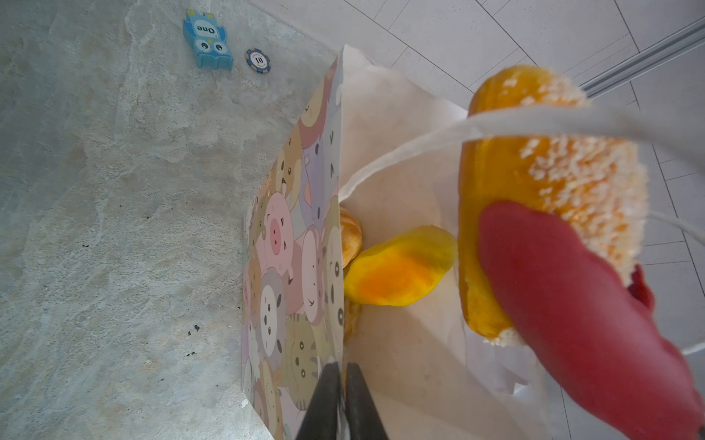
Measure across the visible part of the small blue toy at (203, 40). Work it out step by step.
Real size ~ 5.3 cm
Opposite edges: (189, 44), (226, 35)
Apparent size = sqrt((226 - 189)**2 + (44 - 35)**2) = 38 px
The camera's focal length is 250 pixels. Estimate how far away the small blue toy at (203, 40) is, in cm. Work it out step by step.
Depth = focal length * real size / apparent size = 250 * 5.3 / 38 = 34.9 cm
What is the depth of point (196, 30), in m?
0.338
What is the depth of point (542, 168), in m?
0.075
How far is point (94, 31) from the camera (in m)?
0.290
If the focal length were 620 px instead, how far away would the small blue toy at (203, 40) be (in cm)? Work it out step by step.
Depth = focal length * real size / apparent size = 620 * 5.3 / 38 = 86.5 cm
